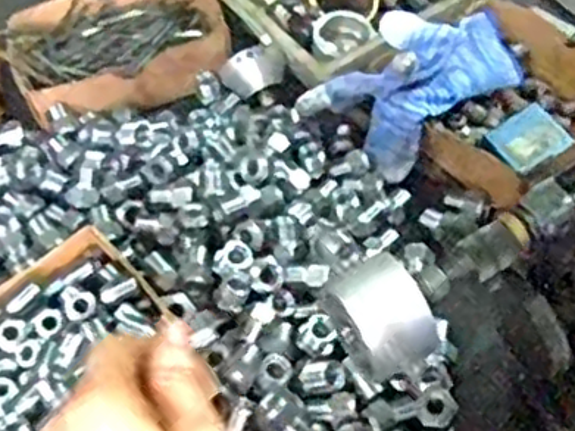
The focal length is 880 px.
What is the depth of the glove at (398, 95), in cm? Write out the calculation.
Edges: (296, 111), (523, 71)
True span ≈ 16.7 cm
Apparent span = sqrt((523 - 296)^2 + (111 - 71)^2) = 230 px
Depth = focal length * true span / apparent span = 880 * 16.7 / 230 = 63.9 cm
